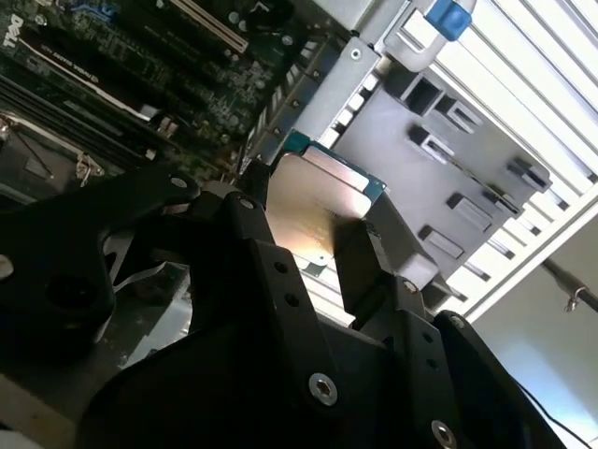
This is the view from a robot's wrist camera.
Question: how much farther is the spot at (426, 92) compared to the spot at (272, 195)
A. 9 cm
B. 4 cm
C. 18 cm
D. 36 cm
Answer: C. 18 cm

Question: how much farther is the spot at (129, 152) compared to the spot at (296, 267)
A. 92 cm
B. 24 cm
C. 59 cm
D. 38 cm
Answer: B. 24 cm

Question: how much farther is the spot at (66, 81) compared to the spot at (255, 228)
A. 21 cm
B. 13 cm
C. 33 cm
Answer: A. 21 cm

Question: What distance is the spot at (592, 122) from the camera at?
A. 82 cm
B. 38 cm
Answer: B. 38 cm

